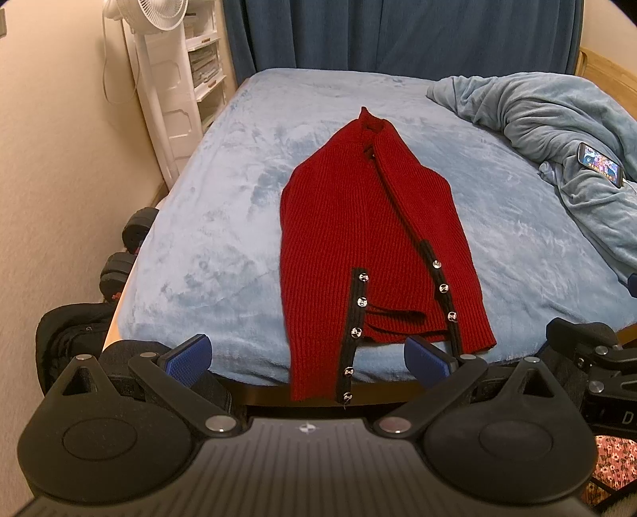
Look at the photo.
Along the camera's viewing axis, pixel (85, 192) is 30 in out.
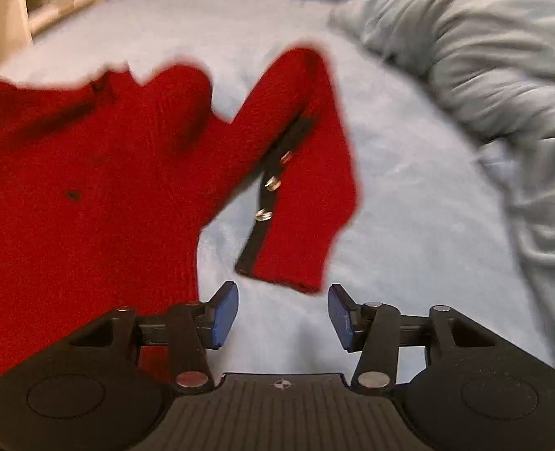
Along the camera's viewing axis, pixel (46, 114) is 12 in out.
